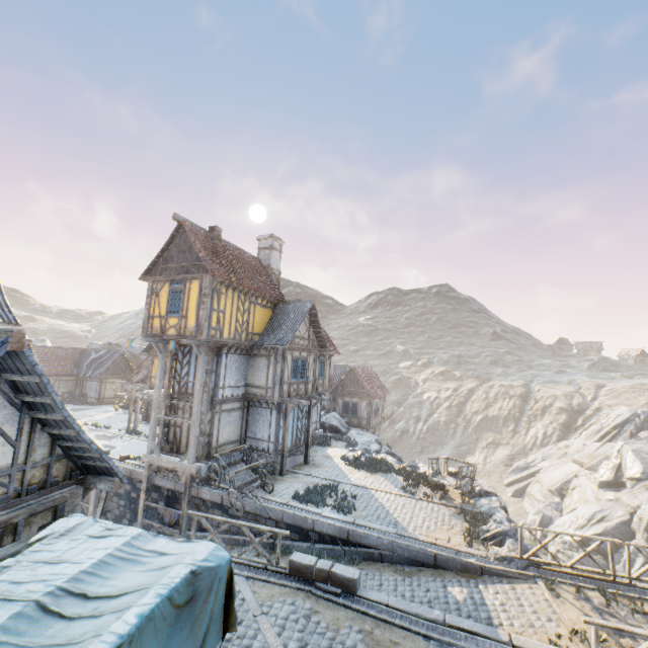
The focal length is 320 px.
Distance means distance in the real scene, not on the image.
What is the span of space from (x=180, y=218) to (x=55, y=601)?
15.3m

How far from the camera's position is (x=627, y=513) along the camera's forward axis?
26.1m

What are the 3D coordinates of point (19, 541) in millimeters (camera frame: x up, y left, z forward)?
(-3517, 4926, 5246)

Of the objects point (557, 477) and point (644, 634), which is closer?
point (644, 634)

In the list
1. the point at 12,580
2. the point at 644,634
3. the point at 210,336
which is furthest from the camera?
the point at 210,336

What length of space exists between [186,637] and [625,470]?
39.5m

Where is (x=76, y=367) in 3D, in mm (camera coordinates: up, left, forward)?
(-5001, 28772, 37656)

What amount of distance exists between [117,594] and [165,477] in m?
13.5

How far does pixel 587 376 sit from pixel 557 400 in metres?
23.6

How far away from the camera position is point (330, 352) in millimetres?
25156

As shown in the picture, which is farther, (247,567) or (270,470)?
(270,470)

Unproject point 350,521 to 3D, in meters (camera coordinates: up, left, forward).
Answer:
(-7.79, -1.06, 12.75)

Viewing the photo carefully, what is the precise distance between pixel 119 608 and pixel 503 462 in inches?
2030

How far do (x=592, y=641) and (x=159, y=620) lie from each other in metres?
8.50

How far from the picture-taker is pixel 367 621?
8031mm

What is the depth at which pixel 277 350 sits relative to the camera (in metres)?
18.1

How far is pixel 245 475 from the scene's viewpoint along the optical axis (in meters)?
15.4

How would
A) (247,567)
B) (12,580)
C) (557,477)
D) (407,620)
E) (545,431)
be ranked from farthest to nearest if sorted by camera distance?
(545,431), (557,477), (247,567), (407,620), (12,580)

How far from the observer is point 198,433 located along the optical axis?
16.6 m

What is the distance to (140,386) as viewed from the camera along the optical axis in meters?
30.0

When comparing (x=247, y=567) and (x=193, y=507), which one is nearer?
(x=247, y=567)

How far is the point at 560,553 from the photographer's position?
24.6 m

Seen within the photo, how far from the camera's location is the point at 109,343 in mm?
56188
